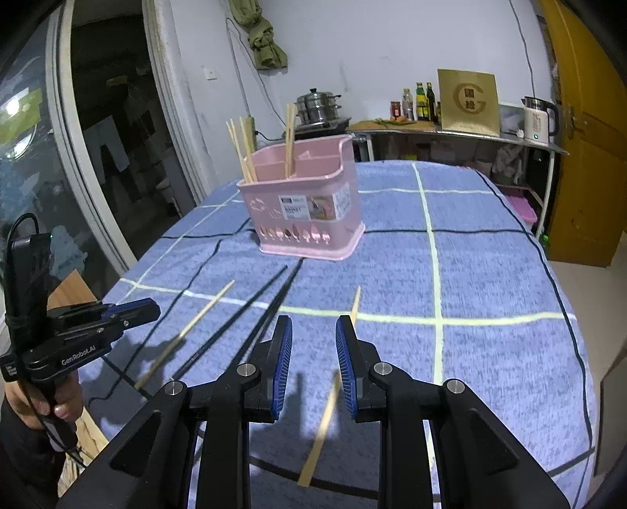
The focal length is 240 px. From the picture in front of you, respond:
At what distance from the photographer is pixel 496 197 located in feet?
1.140

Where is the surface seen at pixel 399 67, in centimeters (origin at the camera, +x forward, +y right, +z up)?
(105.2, 54.2, 121.2)

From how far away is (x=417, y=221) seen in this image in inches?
13.20

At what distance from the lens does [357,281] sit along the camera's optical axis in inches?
10.40

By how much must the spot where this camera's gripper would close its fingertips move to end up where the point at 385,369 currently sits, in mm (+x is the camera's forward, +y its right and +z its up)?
(-53, 25, -1)

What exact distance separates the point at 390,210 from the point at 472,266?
0.587 ft

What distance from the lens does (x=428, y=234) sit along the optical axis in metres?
0.303

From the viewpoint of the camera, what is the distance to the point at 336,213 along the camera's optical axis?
0.891 feet

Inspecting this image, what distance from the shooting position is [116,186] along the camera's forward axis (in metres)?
2.427

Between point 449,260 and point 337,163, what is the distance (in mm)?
178

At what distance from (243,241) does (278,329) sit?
0.305 m

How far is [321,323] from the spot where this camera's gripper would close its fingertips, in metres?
0.104

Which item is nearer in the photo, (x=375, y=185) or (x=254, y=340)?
(x=254, y=340)

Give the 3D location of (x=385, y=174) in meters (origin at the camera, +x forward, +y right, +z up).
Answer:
(0.509, 0.167, 0.202)

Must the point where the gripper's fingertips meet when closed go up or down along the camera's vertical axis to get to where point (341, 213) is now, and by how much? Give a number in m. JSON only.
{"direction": "up", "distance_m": 0.095}

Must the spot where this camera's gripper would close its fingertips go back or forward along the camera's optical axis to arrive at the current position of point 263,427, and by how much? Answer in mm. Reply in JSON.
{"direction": "forward", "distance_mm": 27}

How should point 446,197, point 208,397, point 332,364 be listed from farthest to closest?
1. point 446,197
2. point 332,364
3. point 208,397

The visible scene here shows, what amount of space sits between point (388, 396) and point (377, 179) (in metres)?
0.504

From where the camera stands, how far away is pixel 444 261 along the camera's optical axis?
253 mm

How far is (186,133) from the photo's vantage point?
1.032 meters

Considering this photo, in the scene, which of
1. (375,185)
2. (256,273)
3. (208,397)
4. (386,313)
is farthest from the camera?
(375,185)

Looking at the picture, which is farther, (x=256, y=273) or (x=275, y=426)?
(x=256, y=273)

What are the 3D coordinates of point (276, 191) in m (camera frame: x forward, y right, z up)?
(0.281, -0.043, 0.086)

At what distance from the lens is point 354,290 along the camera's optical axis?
0.256 meters

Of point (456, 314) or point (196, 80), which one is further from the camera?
point (196, 80)

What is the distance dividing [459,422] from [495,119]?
124.5 centimetres

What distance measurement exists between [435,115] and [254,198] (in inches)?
55.31
